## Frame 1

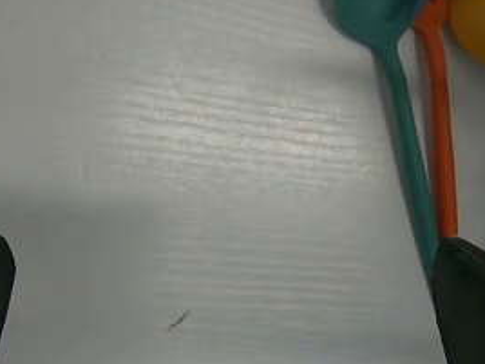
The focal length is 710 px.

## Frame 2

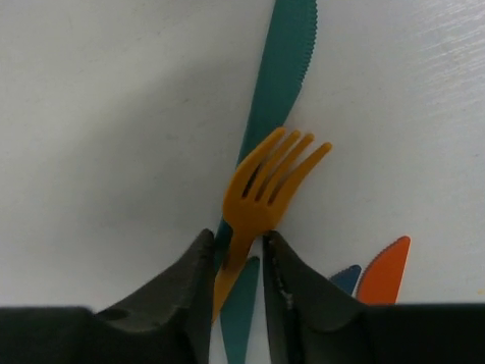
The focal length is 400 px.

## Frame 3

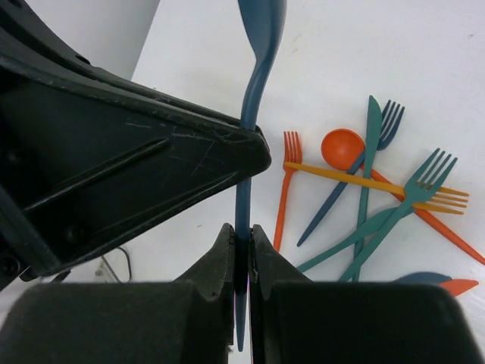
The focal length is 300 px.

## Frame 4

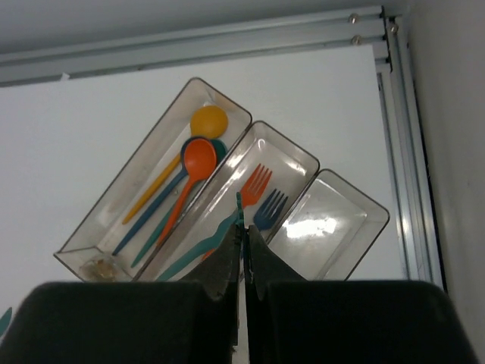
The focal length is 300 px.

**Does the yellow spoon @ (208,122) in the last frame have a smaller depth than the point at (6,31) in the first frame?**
no

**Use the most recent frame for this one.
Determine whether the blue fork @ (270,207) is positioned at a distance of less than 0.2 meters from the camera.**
no

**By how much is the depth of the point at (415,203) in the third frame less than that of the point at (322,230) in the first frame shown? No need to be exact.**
0.04 meters

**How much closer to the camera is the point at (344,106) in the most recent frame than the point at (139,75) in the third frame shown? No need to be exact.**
0.24 meters

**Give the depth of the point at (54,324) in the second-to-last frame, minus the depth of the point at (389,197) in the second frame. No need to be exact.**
-0.10 meters

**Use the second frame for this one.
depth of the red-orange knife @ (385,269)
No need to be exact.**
about 0.14 meters

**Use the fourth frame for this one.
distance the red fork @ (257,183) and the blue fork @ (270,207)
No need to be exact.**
about 0.03 meters

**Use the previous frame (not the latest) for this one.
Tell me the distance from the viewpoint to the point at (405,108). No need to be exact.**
about 0.28 meters

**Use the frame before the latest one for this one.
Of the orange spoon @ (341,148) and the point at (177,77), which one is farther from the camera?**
the point at (177,77)

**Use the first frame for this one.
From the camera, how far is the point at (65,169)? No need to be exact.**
about 0.26 meters

